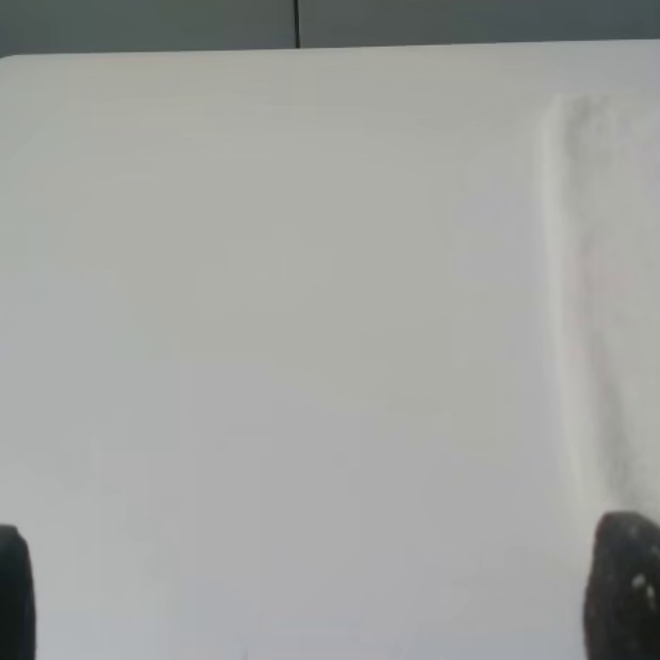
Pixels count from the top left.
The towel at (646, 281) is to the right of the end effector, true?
Yes.
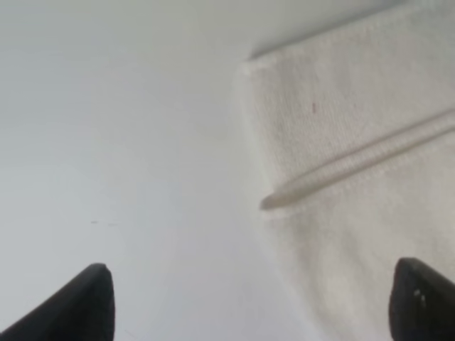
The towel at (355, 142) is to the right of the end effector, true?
Yes.
